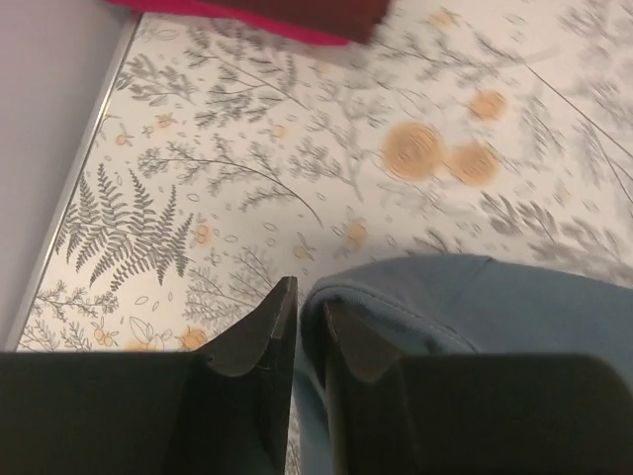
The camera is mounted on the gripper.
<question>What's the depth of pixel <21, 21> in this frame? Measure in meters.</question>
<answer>Close to 0.277 m.</answer>
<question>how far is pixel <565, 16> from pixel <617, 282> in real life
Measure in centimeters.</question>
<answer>Looks like 16.8 cm.</answer>
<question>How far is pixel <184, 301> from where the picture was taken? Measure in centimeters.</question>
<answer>Pixel <184, 301> sits about 29.8 cm away.</answer>
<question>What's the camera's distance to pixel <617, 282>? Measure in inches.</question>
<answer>Its depth is about 9.0 in.</answer>
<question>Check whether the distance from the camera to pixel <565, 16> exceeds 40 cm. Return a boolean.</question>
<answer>false</answer>
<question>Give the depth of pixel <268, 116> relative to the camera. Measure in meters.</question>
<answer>It's roughly 0.286 m from the lens.</answer>
